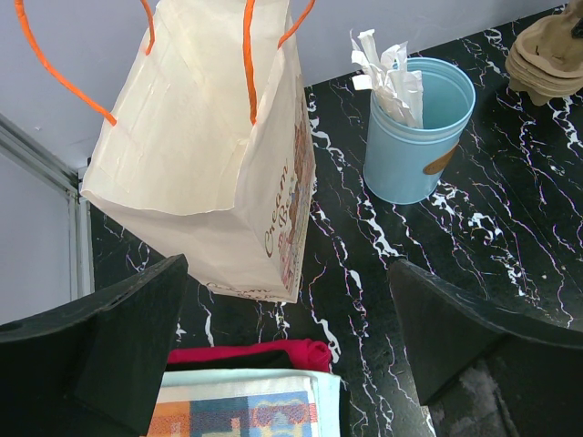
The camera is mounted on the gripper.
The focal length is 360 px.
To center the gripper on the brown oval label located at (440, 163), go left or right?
Right
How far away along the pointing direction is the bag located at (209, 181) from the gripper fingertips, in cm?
24.2cm
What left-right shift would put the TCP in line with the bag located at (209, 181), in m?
0.103m to the left
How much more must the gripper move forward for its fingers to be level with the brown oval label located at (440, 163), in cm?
23.7cm
